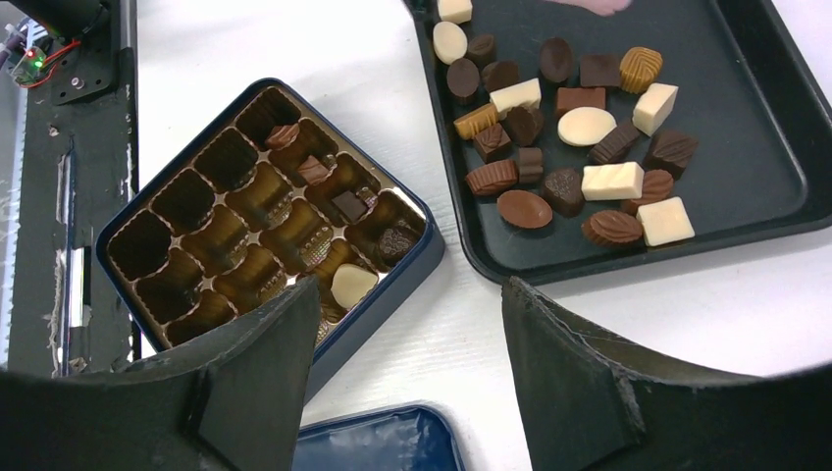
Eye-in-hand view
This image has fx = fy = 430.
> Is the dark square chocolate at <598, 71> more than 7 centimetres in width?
No.
